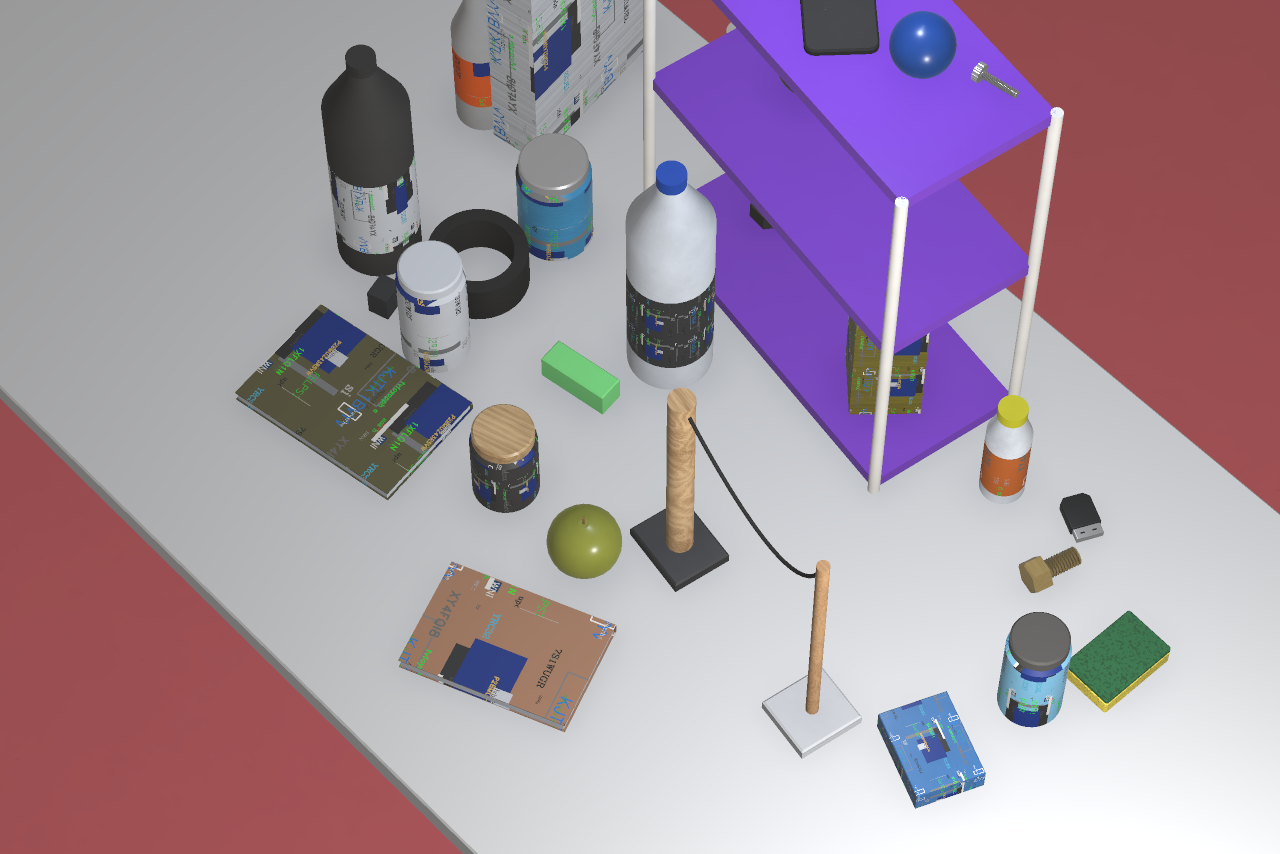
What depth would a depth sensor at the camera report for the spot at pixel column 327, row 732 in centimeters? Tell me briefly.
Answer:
Around 443 cm.
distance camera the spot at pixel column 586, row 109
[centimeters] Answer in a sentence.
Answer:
The camera is 399 cm from the spot at pixel column 586, row 109.
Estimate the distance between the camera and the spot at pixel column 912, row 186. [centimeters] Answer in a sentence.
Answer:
The spot at pixel column 912, row 186 sits about 333 cm away.
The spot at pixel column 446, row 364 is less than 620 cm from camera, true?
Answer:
yes
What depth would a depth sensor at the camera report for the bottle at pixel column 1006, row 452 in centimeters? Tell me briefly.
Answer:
Maybe 365 cm.
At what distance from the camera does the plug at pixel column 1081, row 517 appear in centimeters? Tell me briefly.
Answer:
370 cm or so.
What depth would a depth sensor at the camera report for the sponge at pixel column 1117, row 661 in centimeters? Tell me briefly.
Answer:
Maybe 360 cm.
